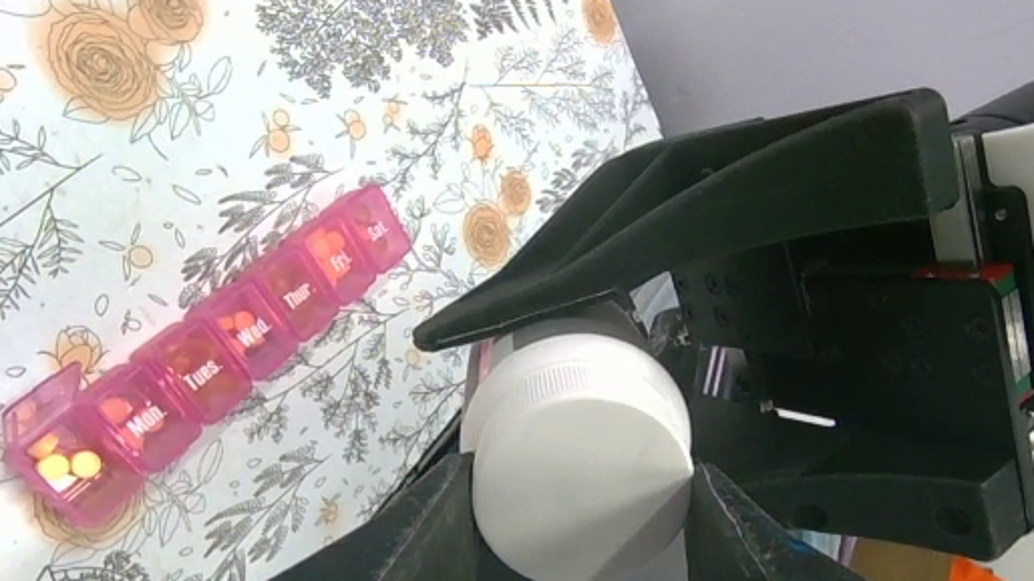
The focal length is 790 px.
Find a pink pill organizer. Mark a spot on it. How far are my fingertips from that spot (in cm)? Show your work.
Where the fingertips would meet: pixel (582, 478), depth ~ 14.9 cm
Pink pill organizer: pixel (85, 447), depth ~ 28.4 cm
Ahead = object depth - fingertip depth = 28.4 - 14.9 = 13.5 cm
Right of the fingertips ~ -18.2 cm
Down from the fingertips ~ 0.5 cm
Straight-line distance = sqrt(ahead**2 + right**2 + down**2) = sqrt(13.5**2 + (-18.2)**2 + 0.5**2) = 22.7 cm
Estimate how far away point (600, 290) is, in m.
0.175
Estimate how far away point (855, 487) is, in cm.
17.9
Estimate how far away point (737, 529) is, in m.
0.105
